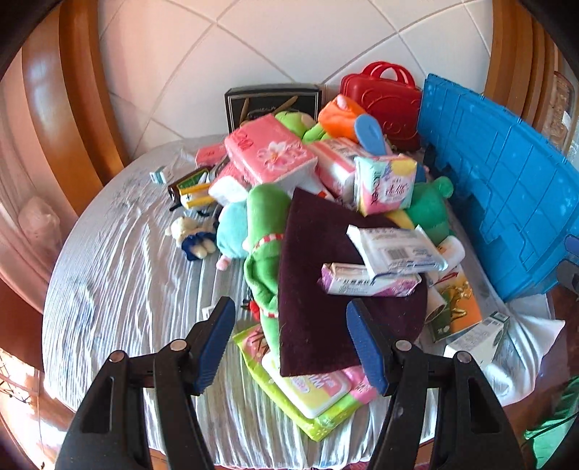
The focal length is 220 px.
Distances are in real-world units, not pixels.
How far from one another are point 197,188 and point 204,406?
1.183 ft

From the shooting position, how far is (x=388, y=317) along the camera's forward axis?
210 mm

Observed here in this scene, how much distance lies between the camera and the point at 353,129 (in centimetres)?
33.5

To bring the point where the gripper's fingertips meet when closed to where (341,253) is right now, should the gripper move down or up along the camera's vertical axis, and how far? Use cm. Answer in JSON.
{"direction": "up", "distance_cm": 2.6}

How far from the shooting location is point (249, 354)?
0.739 feet

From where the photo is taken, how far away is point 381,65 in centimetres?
44.0

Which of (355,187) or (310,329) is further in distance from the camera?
(355,187)

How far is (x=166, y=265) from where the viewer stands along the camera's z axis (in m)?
0.348

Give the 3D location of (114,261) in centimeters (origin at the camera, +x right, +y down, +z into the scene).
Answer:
(-35.5, 3.5, 35.0)

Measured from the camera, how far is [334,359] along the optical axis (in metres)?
0.189

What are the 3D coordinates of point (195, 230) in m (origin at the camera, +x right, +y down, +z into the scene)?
(-0.168, -0.027, 0.374)

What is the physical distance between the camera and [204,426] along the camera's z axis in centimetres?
19.2

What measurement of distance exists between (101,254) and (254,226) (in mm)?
395

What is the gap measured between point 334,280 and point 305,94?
54.8cm

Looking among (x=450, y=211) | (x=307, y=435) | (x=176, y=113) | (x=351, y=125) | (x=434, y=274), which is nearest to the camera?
(x=307, y=435)

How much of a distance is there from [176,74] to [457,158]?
84.4cm

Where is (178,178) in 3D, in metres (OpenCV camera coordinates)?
(-0.295, -0.180, 0.526)

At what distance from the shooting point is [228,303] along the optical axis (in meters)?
0.106

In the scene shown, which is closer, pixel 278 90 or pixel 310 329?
pixel 310 329

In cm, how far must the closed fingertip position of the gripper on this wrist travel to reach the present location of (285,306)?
7.8

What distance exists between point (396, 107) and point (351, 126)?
326 mm

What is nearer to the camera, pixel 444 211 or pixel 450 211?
pixel 444 211

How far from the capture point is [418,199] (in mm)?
288

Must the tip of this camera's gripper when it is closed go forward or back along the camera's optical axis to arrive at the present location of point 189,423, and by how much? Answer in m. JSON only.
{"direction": "back", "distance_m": 0.090}

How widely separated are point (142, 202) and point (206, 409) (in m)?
0.489

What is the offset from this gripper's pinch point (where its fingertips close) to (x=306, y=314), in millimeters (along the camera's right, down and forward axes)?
(17, 31, 71)

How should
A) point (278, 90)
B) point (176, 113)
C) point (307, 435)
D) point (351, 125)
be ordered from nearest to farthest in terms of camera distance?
point (307, 435) → point (351, 125) → point (278, 90) → point (176, 113)
